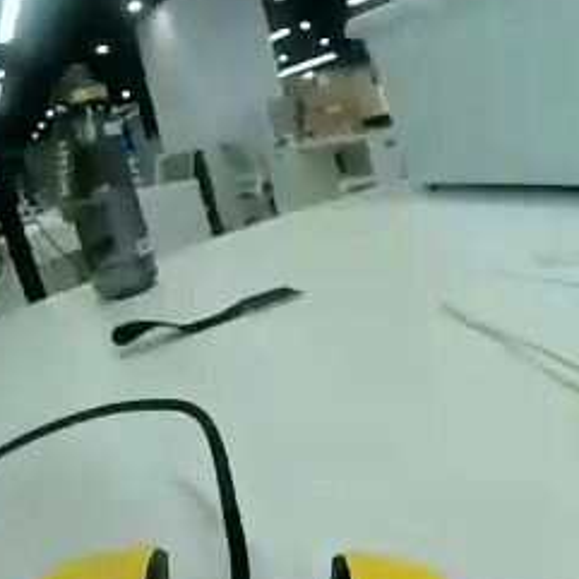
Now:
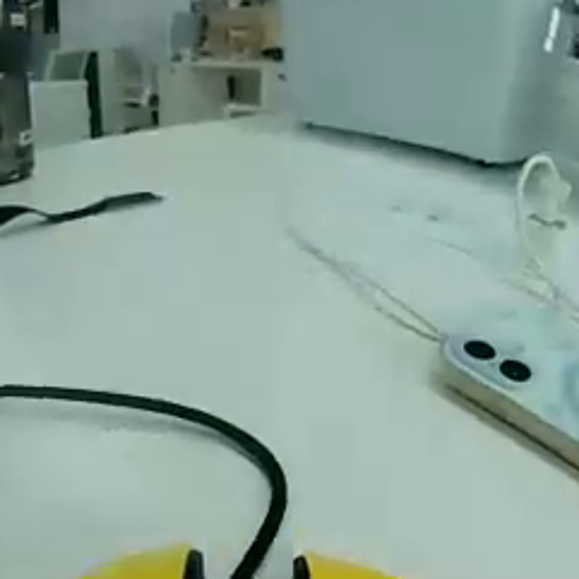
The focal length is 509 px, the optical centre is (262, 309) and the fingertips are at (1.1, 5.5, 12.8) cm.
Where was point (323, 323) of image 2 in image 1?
[511, 416]
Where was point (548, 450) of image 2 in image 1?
out of view
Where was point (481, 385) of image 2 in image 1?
out of view
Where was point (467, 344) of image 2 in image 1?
out of view
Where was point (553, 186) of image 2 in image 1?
out of view
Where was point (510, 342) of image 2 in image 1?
out of view
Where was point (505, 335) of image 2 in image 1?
out of view
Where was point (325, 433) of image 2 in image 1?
[544, 540]
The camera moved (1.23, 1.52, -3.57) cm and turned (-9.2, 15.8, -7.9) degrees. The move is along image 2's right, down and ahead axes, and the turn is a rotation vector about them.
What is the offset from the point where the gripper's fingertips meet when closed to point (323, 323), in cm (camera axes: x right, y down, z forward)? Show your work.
Same point in image 1: (511, 416)
Lens distortion: too large to triangulate
Depth: about 24.1 cm
Right of the camera = (x - centre x) * depth / focal length = (323 - 262) * 24.1 / 509 = 2.9 cm
Down from the camera = (y - centre y) * depth / focal length = (323 - 309) * 24.1 / 509 = 0.7 cm
From the fingertips = (right, down, depth) - fingertips = (2.9, 0.7, 24.1) - (1.1, 5.5, 12.8) = (1.8, -4.8, 11.3) cm
Between the fingers? no
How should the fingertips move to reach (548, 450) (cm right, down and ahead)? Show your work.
Same point in image 1: out of view, so can't triangulate
Depth: about 16.1 cm
Right of the camera: about 10.6 cm
Down from the camera: about 5.2 cm
From the fingertips = (right, down, depth) - fingertips = (10.6, 5.2, 16.1) - (1.1, 5.5, 12.8) = (9.5, -0.3, 3.3) cm
Between the fingers? no
